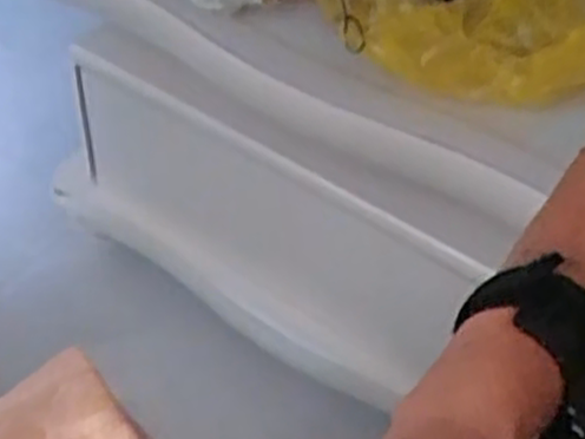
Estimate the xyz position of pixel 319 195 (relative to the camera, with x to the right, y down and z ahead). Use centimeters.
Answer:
(2.5, -2.3, 83.7)

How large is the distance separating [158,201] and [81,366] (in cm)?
61.0

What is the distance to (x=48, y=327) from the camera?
1.09m

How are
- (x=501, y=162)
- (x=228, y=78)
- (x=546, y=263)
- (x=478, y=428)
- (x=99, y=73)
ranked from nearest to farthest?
(x=478, y=428) → (x=546, y=263) → (x=501, y=162) → (x=228, y=78) → (x=99, y=73)

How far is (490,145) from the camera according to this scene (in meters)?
0.65

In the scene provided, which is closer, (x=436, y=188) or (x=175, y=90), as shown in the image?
(x=436, y=188)

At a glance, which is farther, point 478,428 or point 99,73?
point 99,73

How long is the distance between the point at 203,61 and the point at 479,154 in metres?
0.27

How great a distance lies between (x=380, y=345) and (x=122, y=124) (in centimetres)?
36.6

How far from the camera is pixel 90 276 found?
1105 mm

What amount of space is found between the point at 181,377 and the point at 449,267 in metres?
0.38

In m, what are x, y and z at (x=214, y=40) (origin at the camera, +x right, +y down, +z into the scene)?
(-0.066, -0.150, 0.747)

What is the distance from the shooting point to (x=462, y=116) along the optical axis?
650 mm

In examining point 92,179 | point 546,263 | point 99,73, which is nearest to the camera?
point 546,263

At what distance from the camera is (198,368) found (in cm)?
101.7

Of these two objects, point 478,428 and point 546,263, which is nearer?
point 478,428

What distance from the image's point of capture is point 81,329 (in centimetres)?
108.6

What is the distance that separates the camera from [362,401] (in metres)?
0.94

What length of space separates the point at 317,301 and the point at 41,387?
54.6 cm

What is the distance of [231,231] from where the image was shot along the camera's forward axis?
93.2cm

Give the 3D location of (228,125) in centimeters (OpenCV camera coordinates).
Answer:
(-6.0, -8.8, 83.8)

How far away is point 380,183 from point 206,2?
207mm

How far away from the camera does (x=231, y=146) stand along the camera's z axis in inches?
33.86
